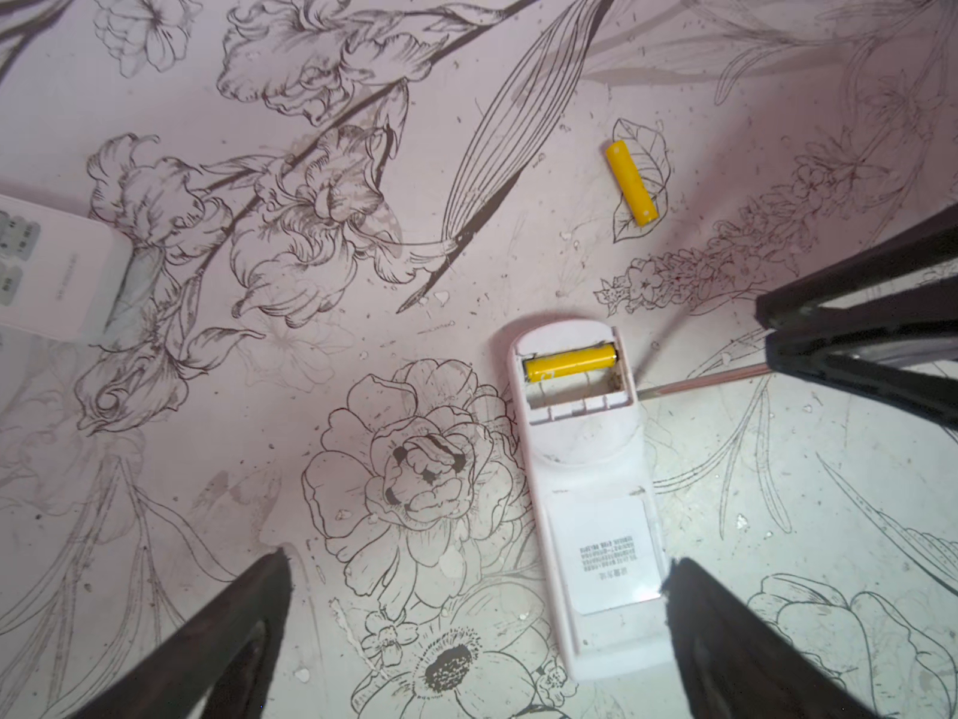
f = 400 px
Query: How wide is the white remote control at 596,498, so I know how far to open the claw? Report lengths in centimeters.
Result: About 5.5 cm.
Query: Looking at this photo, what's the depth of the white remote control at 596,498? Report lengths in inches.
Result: About 7.1 in.
